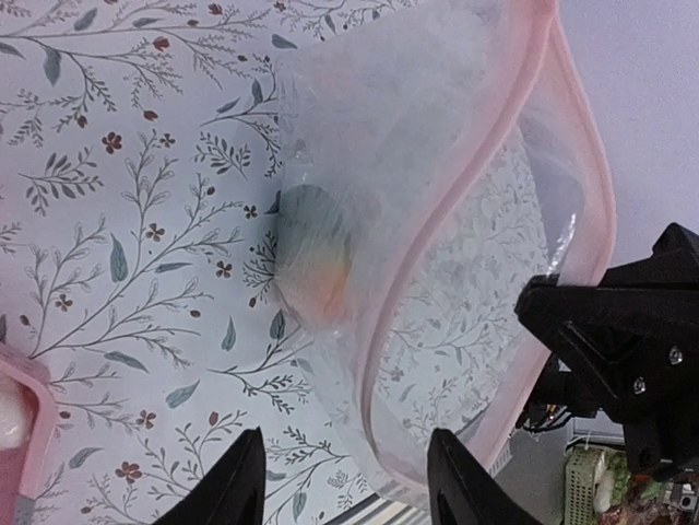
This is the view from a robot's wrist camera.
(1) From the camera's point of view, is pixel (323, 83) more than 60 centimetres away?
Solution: no
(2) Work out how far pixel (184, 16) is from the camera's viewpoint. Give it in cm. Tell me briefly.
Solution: The camera sees pixel (184, 16) at a depth of 27.8 centimetres.
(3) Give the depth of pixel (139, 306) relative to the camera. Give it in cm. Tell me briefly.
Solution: Pixel (139, 306) lies at roughly 24.2 centimetres from the camera.
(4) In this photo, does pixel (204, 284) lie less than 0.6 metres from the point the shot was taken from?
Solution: yes
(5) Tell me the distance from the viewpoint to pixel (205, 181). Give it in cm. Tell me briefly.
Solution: The range from the camera to pixel (205, 181) is 28.5 centimetres.
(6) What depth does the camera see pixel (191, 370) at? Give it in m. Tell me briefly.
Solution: Pixel (191, 370) sits 0.260 metres from the camera.
